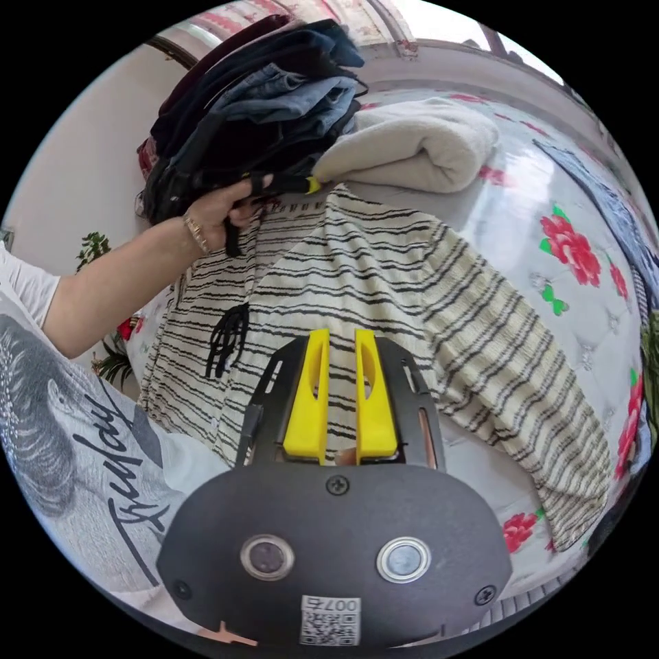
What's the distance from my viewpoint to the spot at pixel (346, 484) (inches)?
I'd say 1.8 in.
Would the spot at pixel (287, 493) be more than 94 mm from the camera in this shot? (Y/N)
N
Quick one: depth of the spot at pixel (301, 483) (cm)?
That's 4.5 cm.
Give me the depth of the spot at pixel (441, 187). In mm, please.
Estimated at 240 mm.
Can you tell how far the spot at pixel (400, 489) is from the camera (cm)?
Looks like 4.2 cm.
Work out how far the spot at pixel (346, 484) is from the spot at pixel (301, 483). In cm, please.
Around 1.3 cm.
